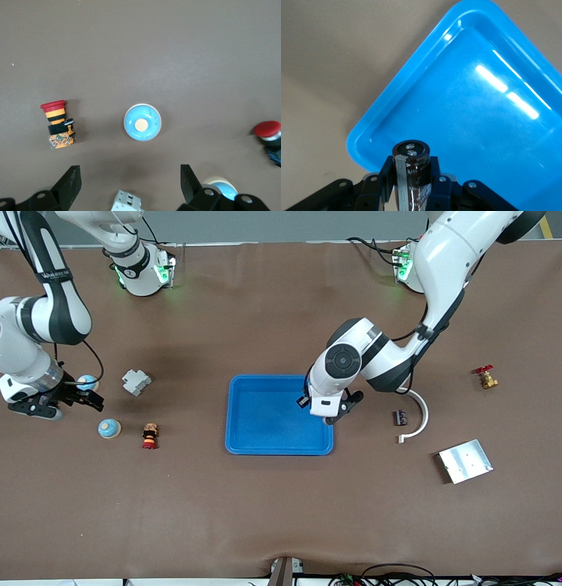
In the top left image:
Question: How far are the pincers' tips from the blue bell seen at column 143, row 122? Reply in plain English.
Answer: It's 0.107 metres.

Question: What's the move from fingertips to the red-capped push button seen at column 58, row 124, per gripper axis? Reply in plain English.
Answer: Roughly 0.124 metres to the left, 0.016 metres up and 0.118 metres forward.

